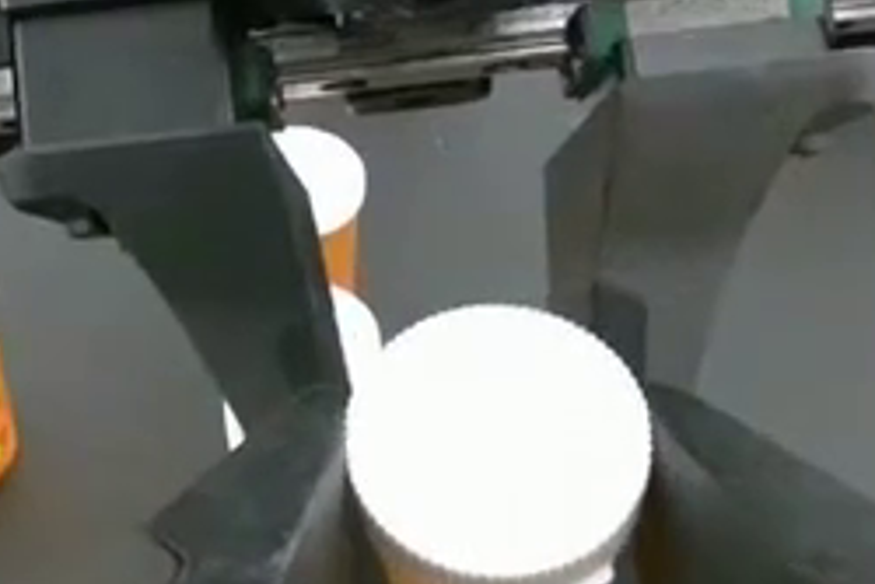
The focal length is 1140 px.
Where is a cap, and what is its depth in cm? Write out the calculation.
Pixel: (495, 421)
Edge pixels: (355, 397), (634, 512)
Apparent span = sqrt((634 - 355)^2 + (512 - 397)^2) = 302 px
Real span ≈ 2.5 cm
Depth = focal length * real span / apparent span = 1140 * 2.5 / 302 = 9.4 cm
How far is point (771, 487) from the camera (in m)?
0.080
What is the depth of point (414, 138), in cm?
46.1
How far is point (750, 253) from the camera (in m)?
0.420
